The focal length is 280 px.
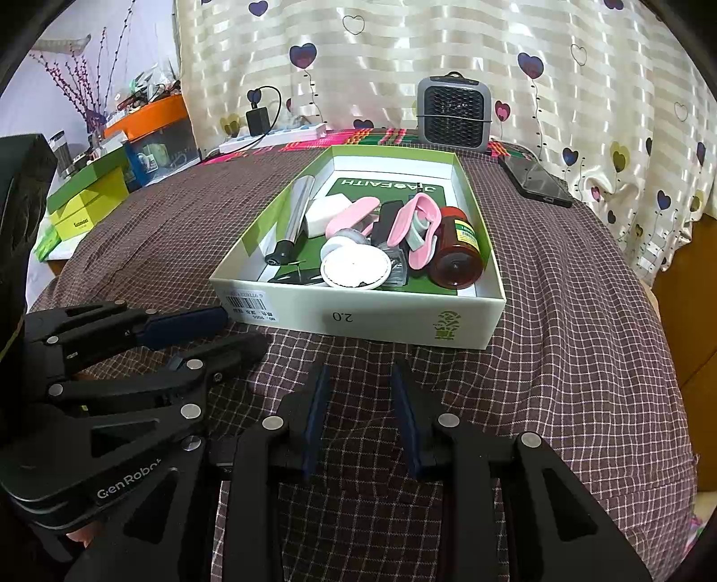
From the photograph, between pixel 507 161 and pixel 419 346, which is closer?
pixel 419 346

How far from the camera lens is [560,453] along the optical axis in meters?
0.084

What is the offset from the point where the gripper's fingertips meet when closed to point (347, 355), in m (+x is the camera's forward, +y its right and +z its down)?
(0.005, -0.006, -0.009)

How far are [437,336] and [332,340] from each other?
5.3 centimetres

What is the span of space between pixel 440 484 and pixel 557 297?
0.424ft

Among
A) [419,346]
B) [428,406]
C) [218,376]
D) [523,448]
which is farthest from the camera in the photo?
[419,346]

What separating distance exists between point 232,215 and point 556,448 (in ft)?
1.070

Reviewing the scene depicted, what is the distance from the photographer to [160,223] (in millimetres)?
281

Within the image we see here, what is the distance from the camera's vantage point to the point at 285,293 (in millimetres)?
125

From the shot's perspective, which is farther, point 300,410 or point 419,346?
point 419,346

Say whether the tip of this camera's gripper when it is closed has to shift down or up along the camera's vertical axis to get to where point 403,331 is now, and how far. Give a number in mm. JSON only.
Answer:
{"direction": "up", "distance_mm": 22}

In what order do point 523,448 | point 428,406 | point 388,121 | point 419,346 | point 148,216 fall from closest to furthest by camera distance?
point 523,448
point 428,406
point 419,346
point 148,216
point 388,121

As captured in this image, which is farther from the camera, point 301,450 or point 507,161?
point 507,161

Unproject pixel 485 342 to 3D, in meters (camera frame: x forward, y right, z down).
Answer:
(0.124, 0.063, 0.021)

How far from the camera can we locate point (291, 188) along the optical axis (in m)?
0.204

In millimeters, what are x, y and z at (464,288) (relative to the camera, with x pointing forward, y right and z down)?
(155, 64, -7)

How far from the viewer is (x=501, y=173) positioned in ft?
1.034

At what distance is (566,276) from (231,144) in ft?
2.196

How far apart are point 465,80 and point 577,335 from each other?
397 mm

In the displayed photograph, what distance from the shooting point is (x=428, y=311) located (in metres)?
0.116

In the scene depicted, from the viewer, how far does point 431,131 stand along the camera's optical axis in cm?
36.6

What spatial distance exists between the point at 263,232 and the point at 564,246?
245mm

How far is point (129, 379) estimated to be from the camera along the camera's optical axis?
0.233 feet

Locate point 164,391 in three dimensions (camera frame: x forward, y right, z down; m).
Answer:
(0.075, -0.067, 0.031)

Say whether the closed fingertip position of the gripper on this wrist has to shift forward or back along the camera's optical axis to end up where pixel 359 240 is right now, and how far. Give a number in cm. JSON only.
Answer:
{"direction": "forward", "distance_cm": 3.0}

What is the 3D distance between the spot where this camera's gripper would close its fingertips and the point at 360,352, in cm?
1.2

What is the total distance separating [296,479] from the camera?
0.062 metres
